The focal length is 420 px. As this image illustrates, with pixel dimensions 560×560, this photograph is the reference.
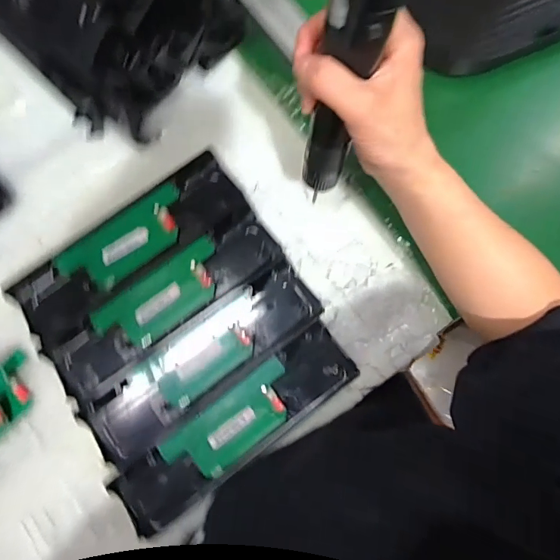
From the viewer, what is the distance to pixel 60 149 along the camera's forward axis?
446mm

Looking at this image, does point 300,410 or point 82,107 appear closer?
point 300,410

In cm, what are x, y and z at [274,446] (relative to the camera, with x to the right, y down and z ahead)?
(-0.5, 15.7, 40.0)

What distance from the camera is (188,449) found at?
39.8 centimetres

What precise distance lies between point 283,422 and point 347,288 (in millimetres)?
145

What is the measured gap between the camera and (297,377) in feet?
1.354

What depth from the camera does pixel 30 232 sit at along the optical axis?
1.438ft

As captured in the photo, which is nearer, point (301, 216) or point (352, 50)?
point (352, 50)

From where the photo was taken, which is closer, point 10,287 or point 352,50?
point 352,50

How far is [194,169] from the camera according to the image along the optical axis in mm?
439

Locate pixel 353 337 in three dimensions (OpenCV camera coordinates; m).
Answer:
(0.073, 0.058, 0.422)

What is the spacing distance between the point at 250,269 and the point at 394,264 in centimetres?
14.7

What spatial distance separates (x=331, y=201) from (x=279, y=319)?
138mm

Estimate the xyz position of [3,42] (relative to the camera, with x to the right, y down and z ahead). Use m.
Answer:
(-0.311, -0.267, 0.478)

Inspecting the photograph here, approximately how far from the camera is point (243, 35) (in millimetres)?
469

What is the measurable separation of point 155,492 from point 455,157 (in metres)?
0.524

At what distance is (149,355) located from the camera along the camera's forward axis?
0.412m

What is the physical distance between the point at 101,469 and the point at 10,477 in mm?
96

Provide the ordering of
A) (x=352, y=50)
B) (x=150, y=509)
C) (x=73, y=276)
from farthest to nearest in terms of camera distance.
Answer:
(x=73, y=276) → (x=150, y=509) → (x=352, y=50)

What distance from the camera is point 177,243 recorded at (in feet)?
1.415

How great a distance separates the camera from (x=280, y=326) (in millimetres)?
416

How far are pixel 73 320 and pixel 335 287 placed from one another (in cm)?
26.3

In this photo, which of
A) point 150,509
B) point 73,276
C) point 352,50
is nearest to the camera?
point 352,50
